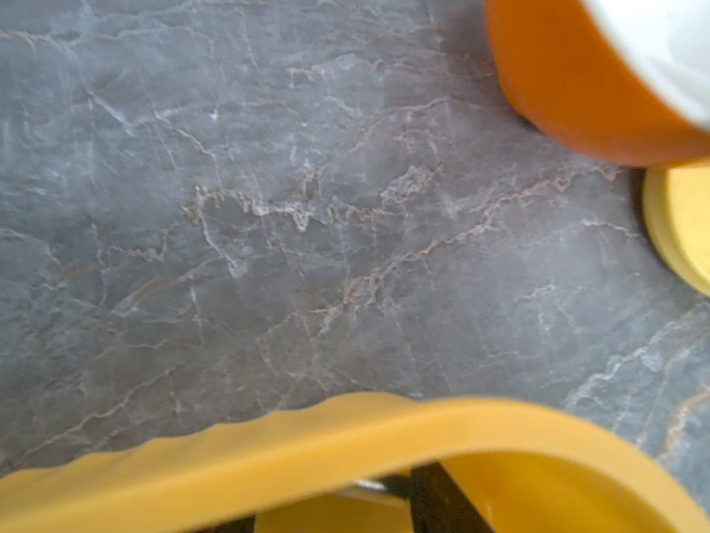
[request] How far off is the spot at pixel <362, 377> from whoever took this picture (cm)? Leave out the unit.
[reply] 10.9
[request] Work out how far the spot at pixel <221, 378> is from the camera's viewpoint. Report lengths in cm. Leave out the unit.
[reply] 9.8
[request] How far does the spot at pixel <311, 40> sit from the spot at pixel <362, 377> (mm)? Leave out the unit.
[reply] 109
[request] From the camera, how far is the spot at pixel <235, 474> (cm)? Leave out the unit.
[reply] 7.0
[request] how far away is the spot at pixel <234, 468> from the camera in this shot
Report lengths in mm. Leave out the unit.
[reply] 70
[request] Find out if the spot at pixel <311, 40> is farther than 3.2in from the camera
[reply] yes
